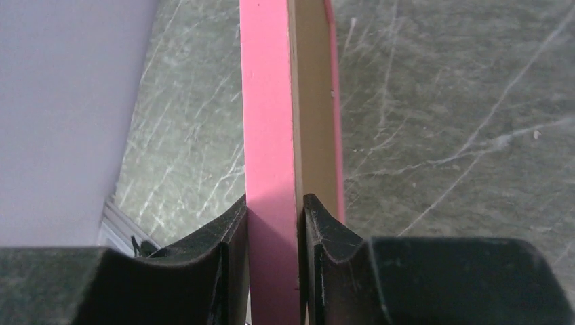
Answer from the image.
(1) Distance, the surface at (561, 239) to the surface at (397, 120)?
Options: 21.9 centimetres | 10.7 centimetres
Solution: 21.9 centimetres
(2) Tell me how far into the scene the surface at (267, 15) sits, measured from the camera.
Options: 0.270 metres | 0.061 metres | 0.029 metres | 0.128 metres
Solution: 0.128 metres
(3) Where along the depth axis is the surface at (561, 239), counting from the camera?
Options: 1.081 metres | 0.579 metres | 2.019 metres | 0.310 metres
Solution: 0.310 metres
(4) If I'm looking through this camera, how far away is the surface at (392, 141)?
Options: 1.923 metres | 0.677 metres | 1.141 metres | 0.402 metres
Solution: 0.402 metres
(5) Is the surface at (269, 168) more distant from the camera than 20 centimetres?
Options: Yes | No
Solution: No
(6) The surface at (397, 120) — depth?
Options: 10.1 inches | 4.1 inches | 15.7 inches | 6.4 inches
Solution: 15.7 inches
